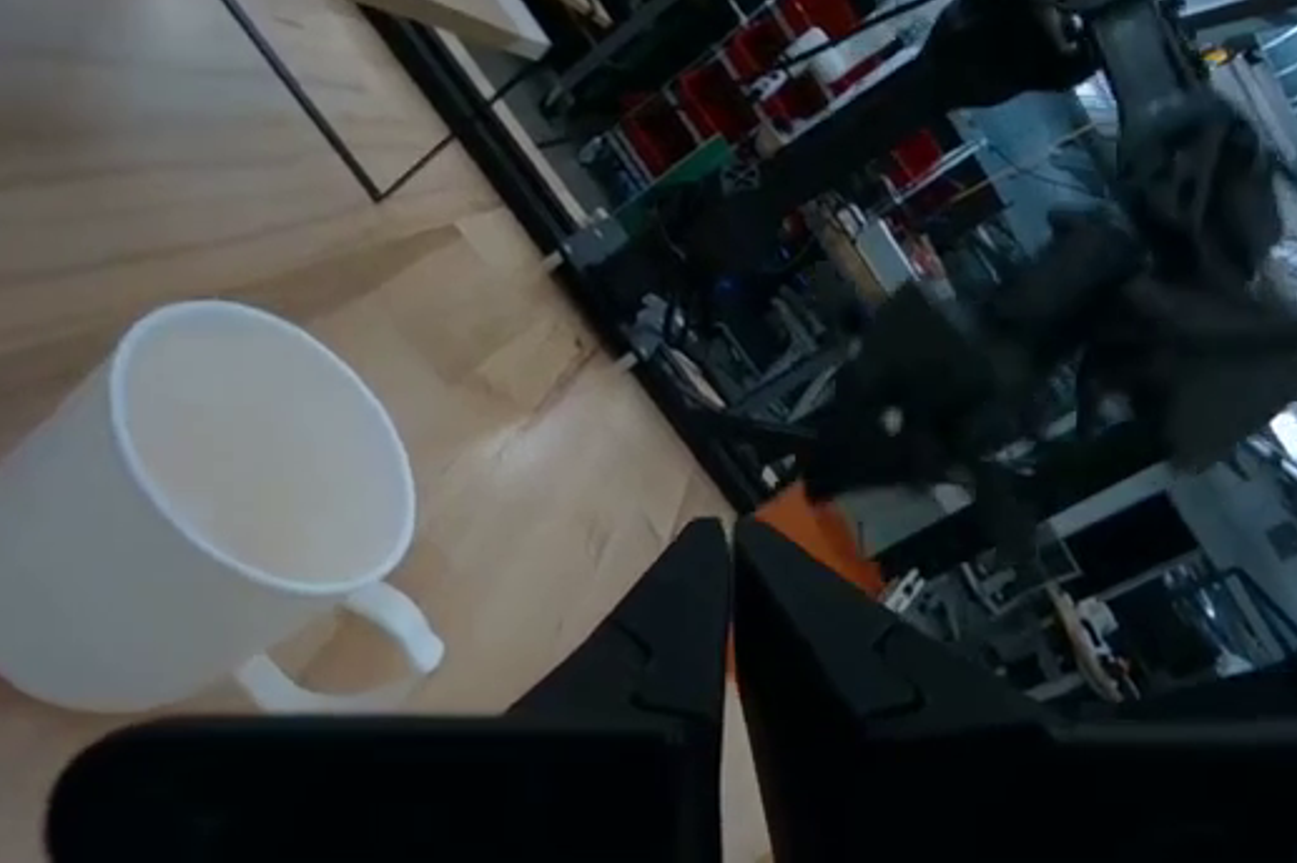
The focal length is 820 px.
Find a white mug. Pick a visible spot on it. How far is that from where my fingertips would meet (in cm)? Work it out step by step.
Where the fingertips would meet: at (736, 561), depth ~ 11.0 cm
White mug: at (84, 553), depth ~ 17.9 cm
Forward = object depth - fingertip depth = 17.9 - 11.0 = 6.9 cm
Right of the fingertips ~ -13.9 cm
Down from the fingertips ~ 1.1 cm
Straight-line distance = sqrt(forward**2 + right**2 + down**2) = sqrt(6.9**2 + (-13.9)**2 + 1.1**2) = 15.6 cm
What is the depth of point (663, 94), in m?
3.607
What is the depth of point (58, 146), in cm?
32.1
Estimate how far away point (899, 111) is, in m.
0.607
